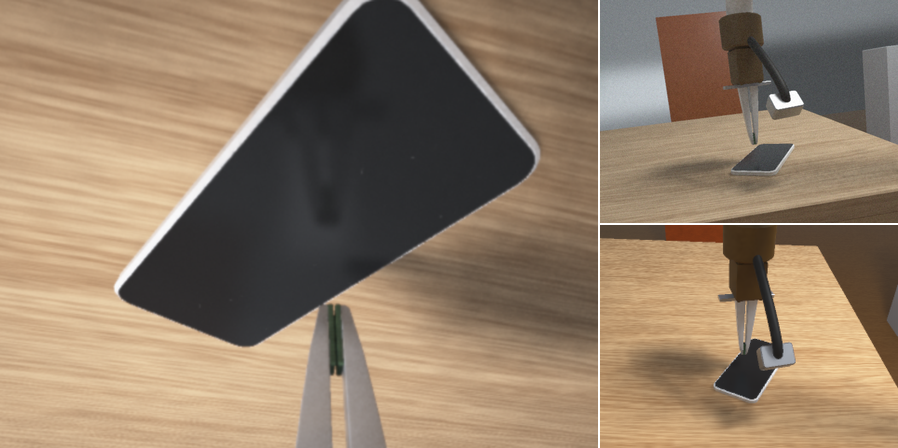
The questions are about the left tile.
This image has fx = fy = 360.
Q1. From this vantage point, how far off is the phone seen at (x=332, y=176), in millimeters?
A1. Roughly 113 millimeters from the viewpoint.

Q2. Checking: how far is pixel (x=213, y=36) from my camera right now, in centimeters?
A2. Estimated at 9.3 centimeters.

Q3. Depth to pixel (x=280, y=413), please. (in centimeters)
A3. That's 28.2 centimeters.

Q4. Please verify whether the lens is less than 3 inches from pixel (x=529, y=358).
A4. No.

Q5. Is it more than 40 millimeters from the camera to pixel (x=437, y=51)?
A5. Yes.

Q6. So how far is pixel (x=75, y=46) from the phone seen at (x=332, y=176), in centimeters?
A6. Somewhere around 7.9 centimeters.

